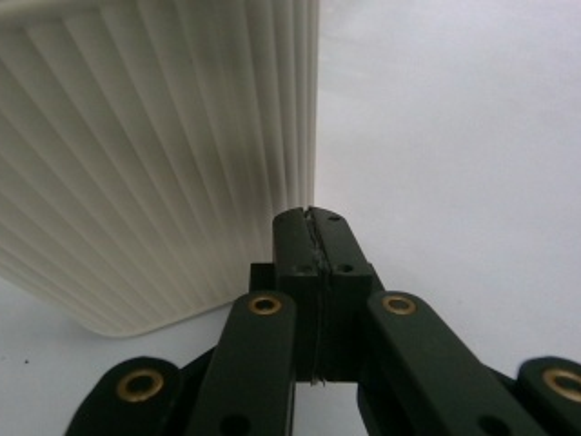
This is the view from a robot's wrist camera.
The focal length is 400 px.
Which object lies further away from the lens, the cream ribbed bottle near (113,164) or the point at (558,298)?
point at (558,298)
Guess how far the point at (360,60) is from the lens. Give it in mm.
208
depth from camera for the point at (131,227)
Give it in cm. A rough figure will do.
9
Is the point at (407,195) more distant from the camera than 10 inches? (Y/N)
N
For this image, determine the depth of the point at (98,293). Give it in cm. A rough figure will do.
11
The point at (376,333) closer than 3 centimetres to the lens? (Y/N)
N
